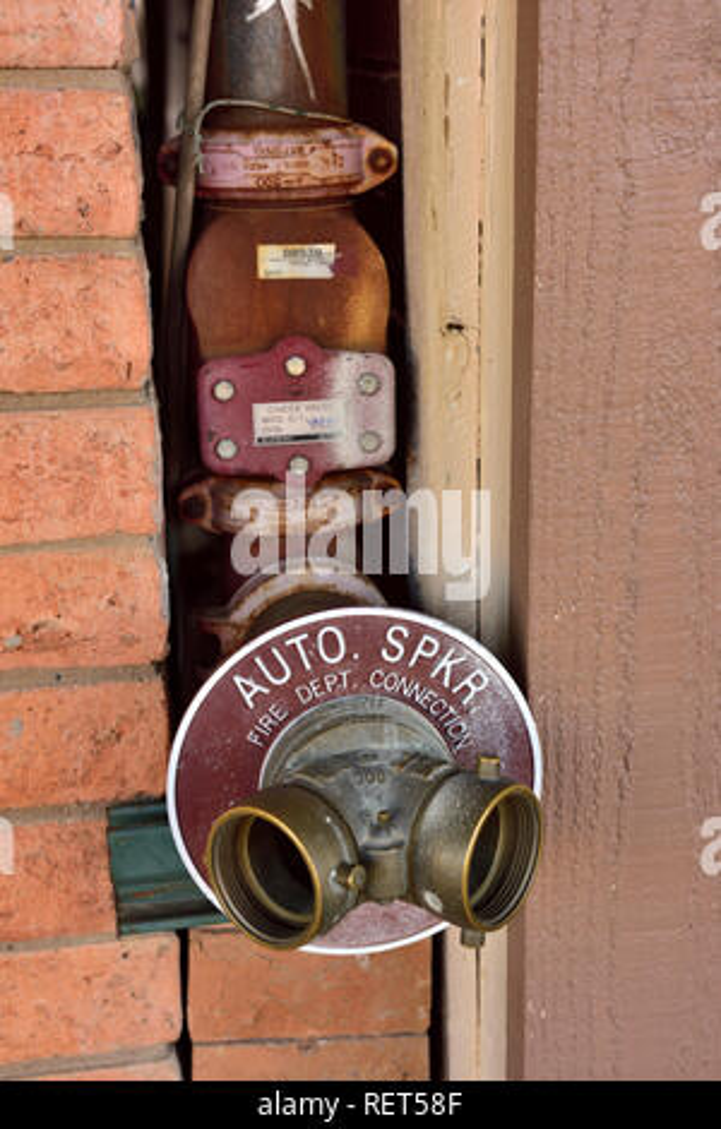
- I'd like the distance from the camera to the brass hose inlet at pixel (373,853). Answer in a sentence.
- The depth of the brass hose inlet at pixel (373,853) is 44.1 in.
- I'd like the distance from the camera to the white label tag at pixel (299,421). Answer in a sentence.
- The depth of the white label tag at pixel (299,421) is 50.8 in.
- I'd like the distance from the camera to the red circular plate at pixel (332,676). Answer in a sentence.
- The depth of the red circular plate at pixel (332,676) is 48.0 in.
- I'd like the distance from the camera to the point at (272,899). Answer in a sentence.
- The depth of the point at (272,899) is 44.8 in.
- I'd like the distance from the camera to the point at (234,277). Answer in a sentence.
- The depth of the point at (234,277) is 49.8 in.
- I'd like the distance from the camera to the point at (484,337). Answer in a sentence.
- The depth of the point at (484,337) is 49.1 in.
